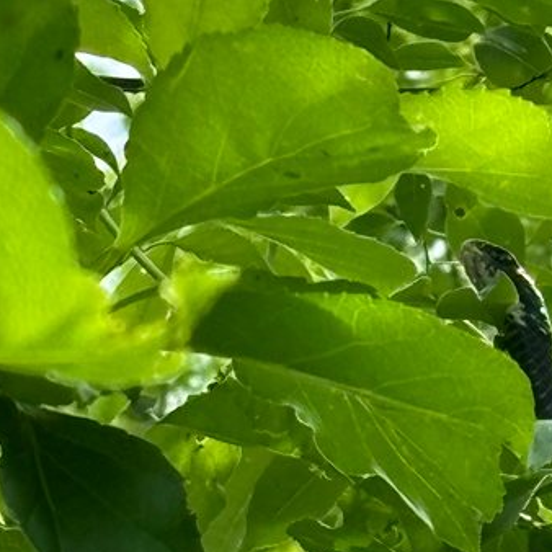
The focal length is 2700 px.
[request] Report the depth value at the shaded leaf at x=384, y=392.
[reply] 0.771 m
[request] Report the depth value at the spot at x=71, y=312.
[reply] 0.650 m
[request] Report the depth value at the spot at x=213, y=59.
[reply] 0.713 m
[request] Report the depth value at the spot at x=435, y=360.
[reply] 0.776 m
[request] Report the depth value at the spot at x=273, y=95.
[reply] 0.715 m
[request] Measure the straight-line distance from the shaded leaf at x=384, y=392 to the spot at x=71, y=312.
[reply] 0.141 m
[request] I need the actual distance from the spot at x=435, y=360 to the spot at x=213, y=59, not the on-screen one.
[reply] 0.118 m
